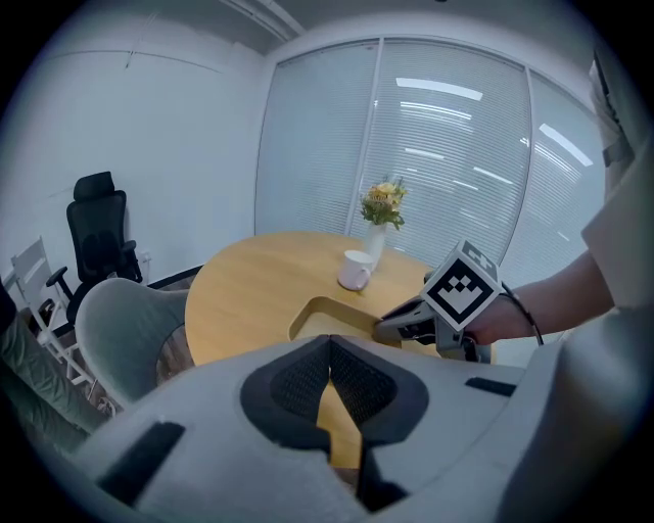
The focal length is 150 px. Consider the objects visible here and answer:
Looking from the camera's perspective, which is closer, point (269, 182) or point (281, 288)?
point (281, 288)

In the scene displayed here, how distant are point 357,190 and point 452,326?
1059 mm

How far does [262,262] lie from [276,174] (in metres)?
1.21

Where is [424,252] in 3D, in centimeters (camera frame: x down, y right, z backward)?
(-5.7, 66.0, -94.6)

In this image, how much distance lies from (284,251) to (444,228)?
96.4 cm

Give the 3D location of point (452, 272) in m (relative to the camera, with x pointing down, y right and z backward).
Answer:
(0.012, 0.138, -0.144)

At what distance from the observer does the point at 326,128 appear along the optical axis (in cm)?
97.5

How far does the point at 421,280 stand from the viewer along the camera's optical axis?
0.59 meters

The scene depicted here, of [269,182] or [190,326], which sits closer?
[190,326]

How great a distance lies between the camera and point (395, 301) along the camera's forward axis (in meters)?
0.42

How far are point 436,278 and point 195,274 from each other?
198.7cm

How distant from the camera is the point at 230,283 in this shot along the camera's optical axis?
0.36m

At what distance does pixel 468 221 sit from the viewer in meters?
0.75

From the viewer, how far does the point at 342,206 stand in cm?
112.5

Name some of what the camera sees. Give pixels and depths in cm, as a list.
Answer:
- container (325, 319): 26.9 cm

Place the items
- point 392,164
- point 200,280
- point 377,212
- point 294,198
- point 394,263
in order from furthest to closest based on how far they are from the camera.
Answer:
point 294,198
point 392,164
point 394,263
point 377,212
point 200,280

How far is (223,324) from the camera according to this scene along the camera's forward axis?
25.1cm

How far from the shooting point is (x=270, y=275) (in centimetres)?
43.4
